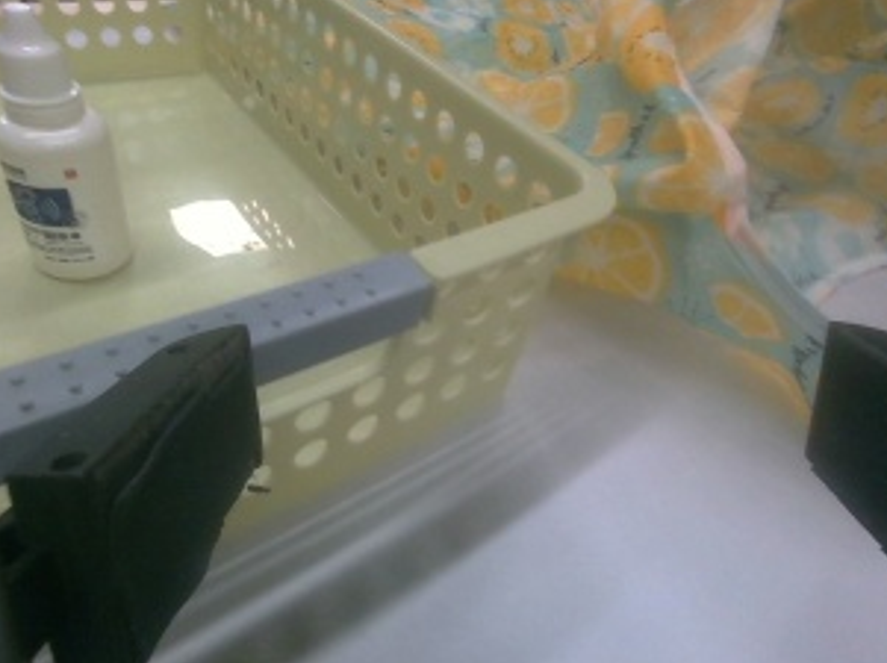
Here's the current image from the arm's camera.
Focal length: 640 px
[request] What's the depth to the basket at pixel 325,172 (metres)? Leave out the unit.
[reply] 0.269
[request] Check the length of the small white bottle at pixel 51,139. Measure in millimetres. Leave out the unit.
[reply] 82
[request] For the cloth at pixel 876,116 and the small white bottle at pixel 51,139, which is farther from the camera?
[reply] cloth
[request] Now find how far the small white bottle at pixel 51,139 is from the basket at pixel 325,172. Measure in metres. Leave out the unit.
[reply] 0.105
